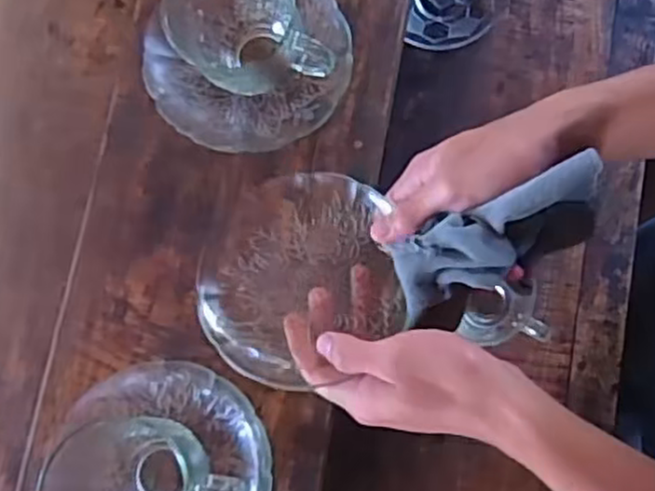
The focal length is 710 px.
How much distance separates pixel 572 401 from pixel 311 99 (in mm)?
327

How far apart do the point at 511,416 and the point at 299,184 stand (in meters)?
0.204

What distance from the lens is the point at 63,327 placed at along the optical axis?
526 millimetres

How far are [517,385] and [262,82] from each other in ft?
0.845

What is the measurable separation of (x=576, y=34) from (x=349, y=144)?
0.920 feet

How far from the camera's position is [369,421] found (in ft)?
1.353

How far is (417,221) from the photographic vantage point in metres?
0.430

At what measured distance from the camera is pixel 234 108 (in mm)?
532

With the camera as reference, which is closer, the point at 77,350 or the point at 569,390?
the point at 77,350

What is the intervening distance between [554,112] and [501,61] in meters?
0.281

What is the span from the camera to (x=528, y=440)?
0.368 m

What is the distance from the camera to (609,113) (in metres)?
0.398

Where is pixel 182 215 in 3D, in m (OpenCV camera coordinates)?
(-0.095, -0.020, 0.532)

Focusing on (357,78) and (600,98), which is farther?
(357,78)

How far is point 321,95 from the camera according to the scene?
0.513 metres

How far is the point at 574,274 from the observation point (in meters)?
0.602

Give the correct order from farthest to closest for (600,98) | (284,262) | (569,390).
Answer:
(569,390)
(284,262)
(600,98)

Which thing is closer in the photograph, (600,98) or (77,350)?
(600,98)

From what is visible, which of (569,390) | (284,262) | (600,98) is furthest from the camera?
(569,390)

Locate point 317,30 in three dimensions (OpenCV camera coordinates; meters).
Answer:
(-0.002, -0.151, 0.516)

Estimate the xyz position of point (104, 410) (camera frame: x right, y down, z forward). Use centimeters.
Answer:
(-13.0, 10.2, 47.7)

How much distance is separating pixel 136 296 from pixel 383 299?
0.580ft

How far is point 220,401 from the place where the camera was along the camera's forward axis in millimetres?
484
